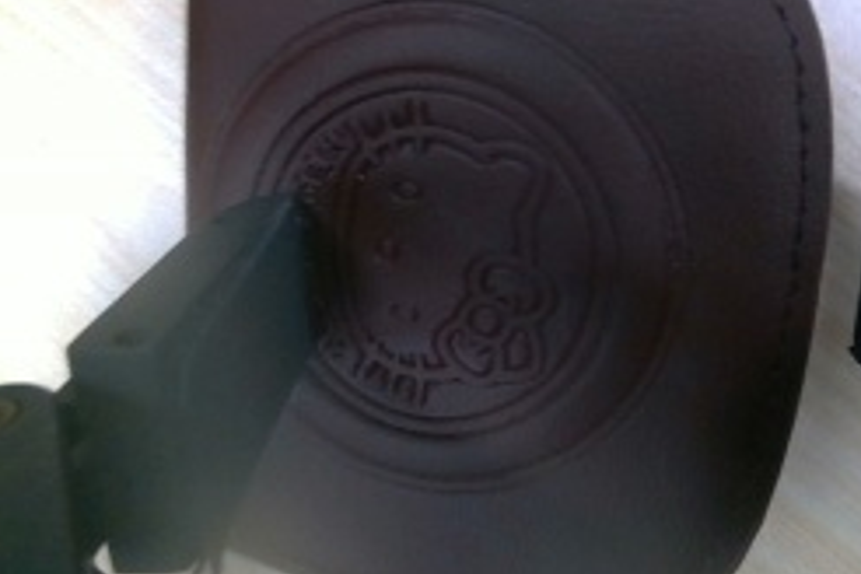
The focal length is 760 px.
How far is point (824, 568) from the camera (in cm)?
12.4
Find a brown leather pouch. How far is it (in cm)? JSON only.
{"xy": [505, 57], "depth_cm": 9.0}
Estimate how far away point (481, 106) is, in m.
0.092
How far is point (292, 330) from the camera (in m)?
0.090
